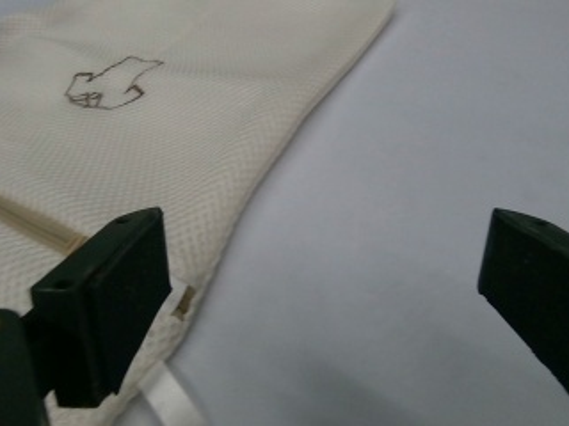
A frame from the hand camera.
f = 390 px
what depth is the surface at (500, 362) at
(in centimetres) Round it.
14

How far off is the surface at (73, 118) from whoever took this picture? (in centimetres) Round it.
24

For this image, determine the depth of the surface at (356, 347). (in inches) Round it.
6

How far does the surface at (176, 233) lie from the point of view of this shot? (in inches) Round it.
7

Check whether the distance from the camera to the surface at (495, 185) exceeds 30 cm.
no

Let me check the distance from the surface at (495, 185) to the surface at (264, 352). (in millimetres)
137

